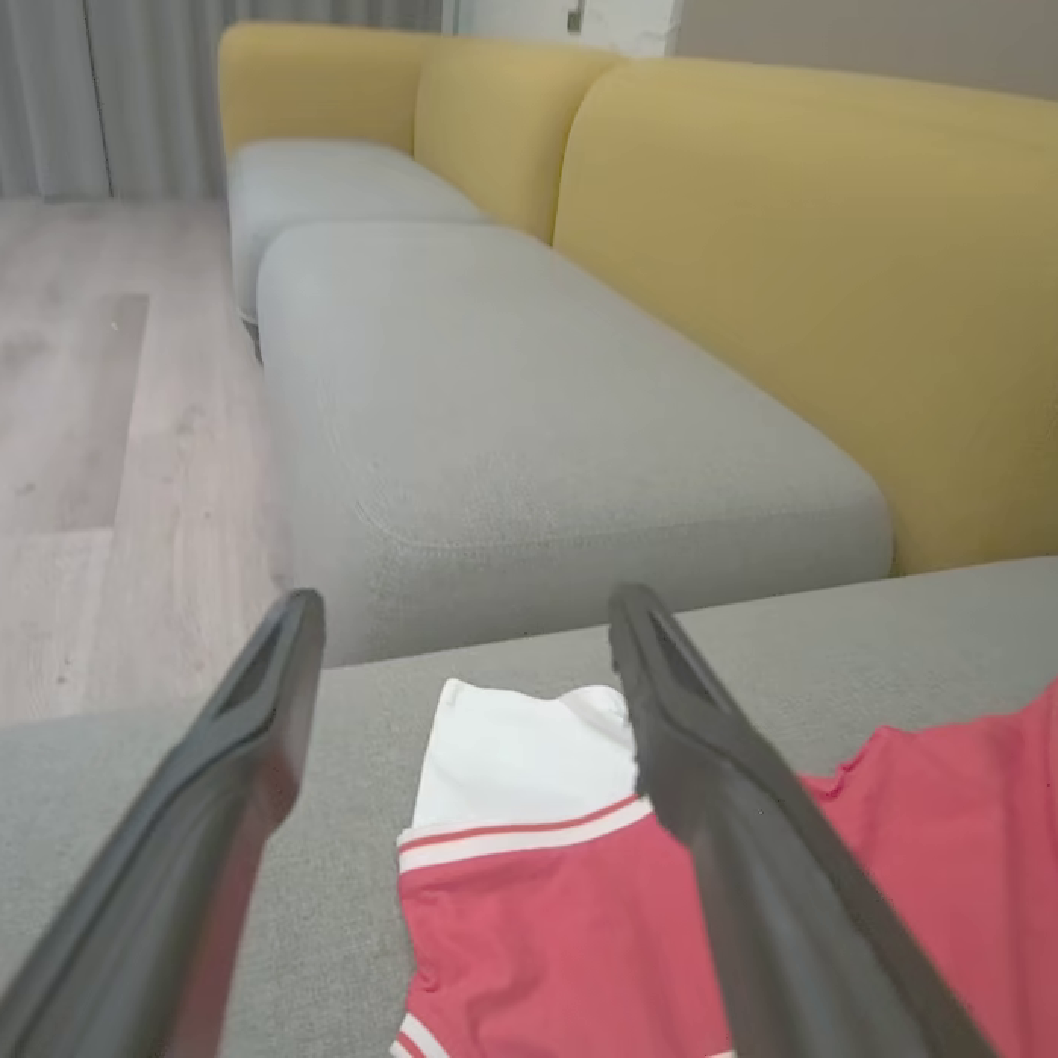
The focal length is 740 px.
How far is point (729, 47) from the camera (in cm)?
144.6
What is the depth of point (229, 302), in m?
2.129
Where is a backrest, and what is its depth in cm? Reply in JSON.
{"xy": [1004, 275], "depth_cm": 65.7}
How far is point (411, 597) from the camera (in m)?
0.607
